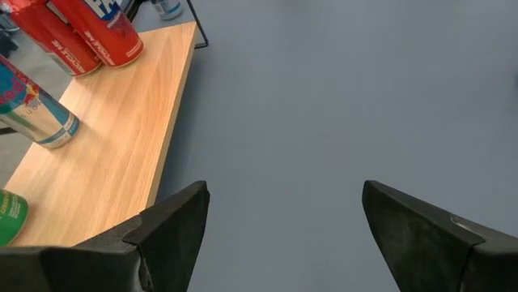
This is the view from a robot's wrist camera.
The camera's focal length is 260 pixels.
Question: I'm aiming for the green can at (13, 203): left or right from here?
Answer: Left.

Question: The green can at (13, 203): how far in front of the fingers, along the direction the hand points? No need to be exact. Don't use digits.
Answer: Twelve centimetres.

Question: Need depth of the red can at (35, 15) from the camera. No need to be exact. Don't use digits.
Answer: Thirty-three centimetres.

Question: For alignment with the red can at (35, 15), is a rightward move of the end effector required? Yes or no?
Answer: No.

Question: In the wrist camera, up or down from the end effector centerline, how far is the red can at (35, 15)? No need to be exact. Don't use digits.
Answer: Up ten centimetres.

